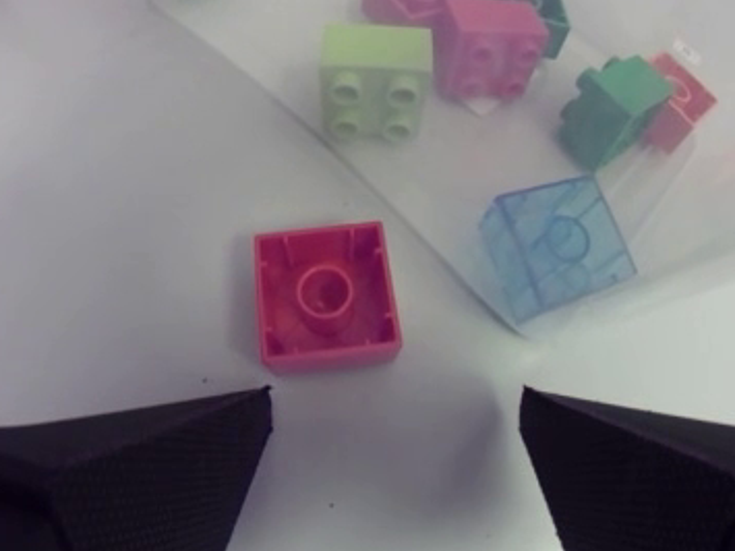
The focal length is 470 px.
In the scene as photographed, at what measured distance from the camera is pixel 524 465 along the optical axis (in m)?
0.116

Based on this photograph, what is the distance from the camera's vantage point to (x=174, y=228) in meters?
0.138

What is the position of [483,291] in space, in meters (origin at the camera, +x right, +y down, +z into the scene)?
(0.033, 0.004, 0.133)

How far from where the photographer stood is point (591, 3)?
0.571 feet

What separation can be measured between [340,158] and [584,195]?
0.250 ft

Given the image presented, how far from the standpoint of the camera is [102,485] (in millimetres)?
49

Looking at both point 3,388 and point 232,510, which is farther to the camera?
point 3,388

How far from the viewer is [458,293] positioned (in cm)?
13.4

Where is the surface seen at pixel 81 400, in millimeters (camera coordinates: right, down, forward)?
(-85, 36, 117)

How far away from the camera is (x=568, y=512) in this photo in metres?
0.078

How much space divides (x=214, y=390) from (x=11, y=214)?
10.8 cm

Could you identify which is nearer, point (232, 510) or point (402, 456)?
point (232, 510)

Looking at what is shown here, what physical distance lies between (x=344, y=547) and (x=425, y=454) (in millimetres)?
33

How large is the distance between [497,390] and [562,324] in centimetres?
2.9

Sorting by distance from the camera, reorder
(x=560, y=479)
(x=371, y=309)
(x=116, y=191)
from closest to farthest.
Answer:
(x=560, y=479) → (x=371, y=309) → (x=116, y=191)

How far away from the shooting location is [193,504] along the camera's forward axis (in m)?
0.071

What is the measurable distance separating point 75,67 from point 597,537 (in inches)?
9.50

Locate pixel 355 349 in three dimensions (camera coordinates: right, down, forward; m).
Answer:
(-0.003, 0.016, 0.103)

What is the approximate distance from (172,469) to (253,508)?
0.173 feet

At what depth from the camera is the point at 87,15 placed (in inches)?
7.10

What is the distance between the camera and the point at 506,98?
0.161 metres

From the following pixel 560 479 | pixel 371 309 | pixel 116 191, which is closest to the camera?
pixel 560 479

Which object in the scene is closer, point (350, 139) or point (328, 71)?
point (328, 71)
